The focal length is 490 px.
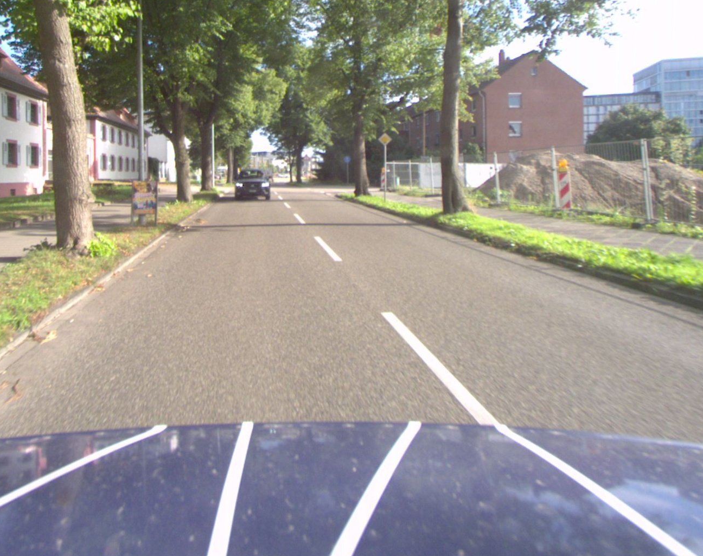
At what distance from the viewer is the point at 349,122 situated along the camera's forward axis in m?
23.6

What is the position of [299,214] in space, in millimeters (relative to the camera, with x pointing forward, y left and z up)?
(16990, 1845, 2153)

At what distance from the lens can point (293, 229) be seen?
13.1 m

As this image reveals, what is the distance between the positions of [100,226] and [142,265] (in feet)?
19.2

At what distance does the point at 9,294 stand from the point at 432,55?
22977 millimetres

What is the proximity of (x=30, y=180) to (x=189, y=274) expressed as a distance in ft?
94.4

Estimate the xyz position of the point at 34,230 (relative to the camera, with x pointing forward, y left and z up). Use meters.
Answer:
(11.61, 8.29, 1.09)

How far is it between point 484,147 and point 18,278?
1901 inches

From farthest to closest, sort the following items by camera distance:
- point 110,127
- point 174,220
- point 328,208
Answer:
point 110,127 → point 328,208 → point 174,220

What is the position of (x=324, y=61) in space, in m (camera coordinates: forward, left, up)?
(26.97, 1.54, 12.33)

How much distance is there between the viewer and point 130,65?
15.1m

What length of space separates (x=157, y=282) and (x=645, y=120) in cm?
7735

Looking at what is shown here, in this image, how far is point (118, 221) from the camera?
14.2 meters

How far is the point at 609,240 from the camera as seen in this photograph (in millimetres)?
11522

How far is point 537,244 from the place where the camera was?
10.5 metres

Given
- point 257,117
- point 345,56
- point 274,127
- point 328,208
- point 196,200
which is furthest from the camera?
point 274,127

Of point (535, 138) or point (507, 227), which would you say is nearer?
point (507, 227)

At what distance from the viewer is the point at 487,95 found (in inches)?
1903

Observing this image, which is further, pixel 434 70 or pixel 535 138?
pixel 535 138

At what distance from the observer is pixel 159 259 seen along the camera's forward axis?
8887 mm

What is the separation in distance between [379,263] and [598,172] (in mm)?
24063

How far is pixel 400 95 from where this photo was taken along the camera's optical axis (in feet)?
83.5

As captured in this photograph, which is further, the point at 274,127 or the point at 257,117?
the point at 274,127
